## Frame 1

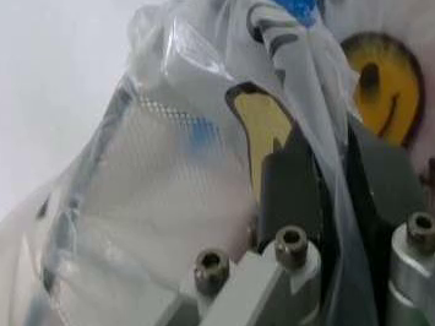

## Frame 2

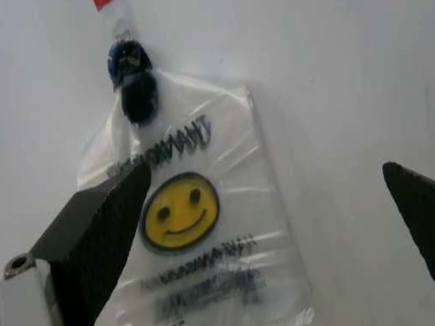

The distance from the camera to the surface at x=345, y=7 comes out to 37 cm.
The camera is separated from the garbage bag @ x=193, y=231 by 45 cm.
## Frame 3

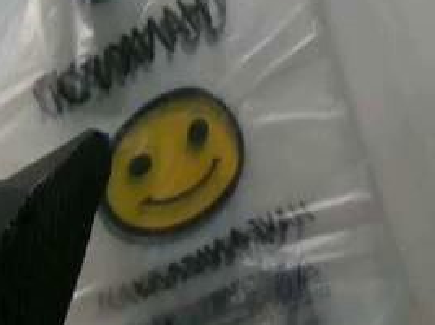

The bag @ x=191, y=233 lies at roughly 47 cm from the camera.
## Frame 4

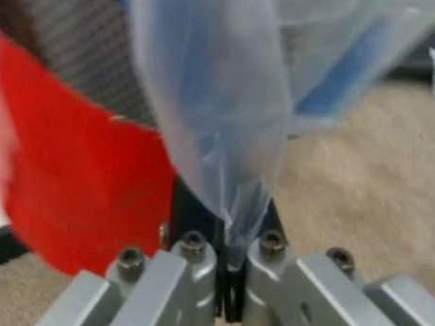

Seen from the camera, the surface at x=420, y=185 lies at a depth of 75 cm.
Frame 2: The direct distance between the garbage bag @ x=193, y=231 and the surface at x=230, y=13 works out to 26 cm.
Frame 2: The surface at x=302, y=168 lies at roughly 43 cm from the camera.
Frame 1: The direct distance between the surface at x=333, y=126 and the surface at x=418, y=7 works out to 19 cm.
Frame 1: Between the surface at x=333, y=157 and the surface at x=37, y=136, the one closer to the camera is the surface at x=333, y=157.
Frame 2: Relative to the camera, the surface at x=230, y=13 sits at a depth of 40 cm.
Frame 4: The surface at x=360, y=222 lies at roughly 63 cm from the camera.
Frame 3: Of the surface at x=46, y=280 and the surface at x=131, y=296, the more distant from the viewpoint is the surface at x=131, y=296.
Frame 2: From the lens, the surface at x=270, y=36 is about 40 cm away.
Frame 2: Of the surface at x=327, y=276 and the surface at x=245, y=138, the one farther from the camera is the surface at x=327, y=276.
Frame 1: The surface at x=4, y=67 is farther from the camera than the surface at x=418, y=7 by 26 cm.
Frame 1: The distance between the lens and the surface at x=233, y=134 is 16 cm.
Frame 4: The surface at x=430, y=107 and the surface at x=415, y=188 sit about 42 cm from each other.
